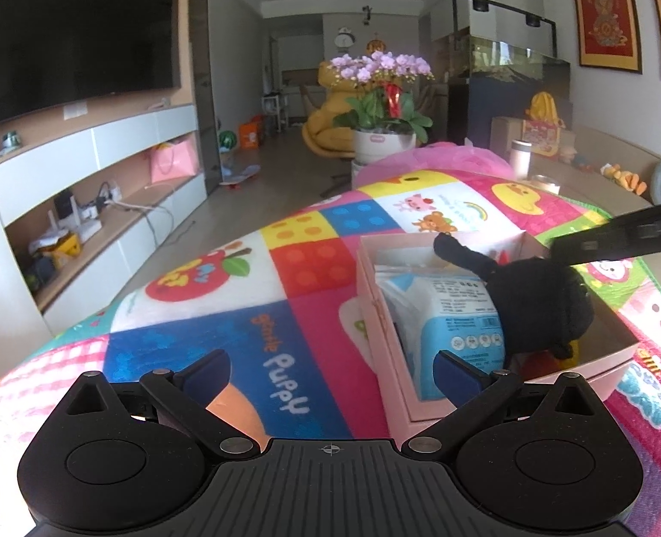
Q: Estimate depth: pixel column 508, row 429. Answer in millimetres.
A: Roughly 59mm.
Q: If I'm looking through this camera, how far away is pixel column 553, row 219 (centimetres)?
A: Approximately 47.7cm.
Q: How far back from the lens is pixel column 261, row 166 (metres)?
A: It's roughly 3.016m from the lens.
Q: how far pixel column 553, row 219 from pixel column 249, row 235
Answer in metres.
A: roughly 0.525m
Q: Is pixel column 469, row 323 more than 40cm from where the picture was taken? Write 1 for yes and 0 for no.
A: 0
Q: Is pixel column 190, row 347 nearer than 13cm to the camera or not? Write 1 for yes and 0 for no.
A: 0
